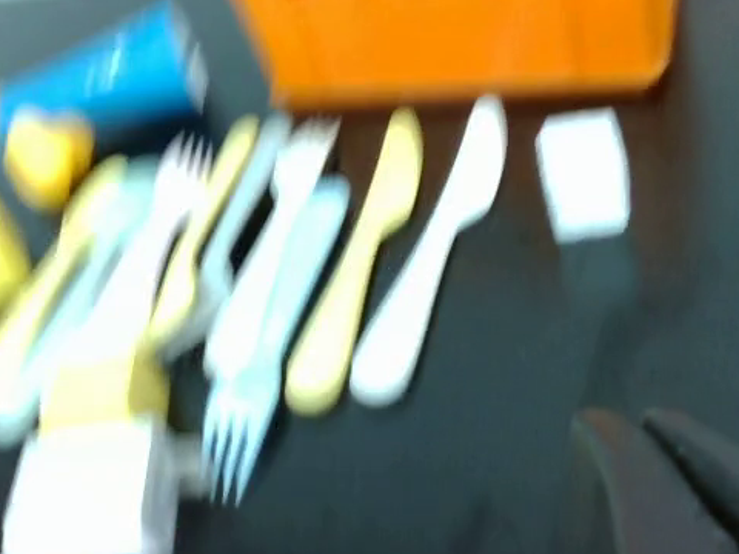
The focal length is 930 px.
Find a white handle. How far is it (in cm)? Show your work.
Pixel: (384, 362)
Edges: (381, 301), (428, 316)
Size in the image = √((428 - 381)² + (316 - 301)²) = 49 px
True size ≈ 2.1 cm
Depth = focal length × true size / size in the image = 930 × 2.1 / 49 = 39.9 cm
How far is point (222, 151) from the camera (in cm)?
49.3
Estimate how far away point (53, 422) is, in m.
0.355
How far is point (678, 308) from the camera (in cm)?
34.7
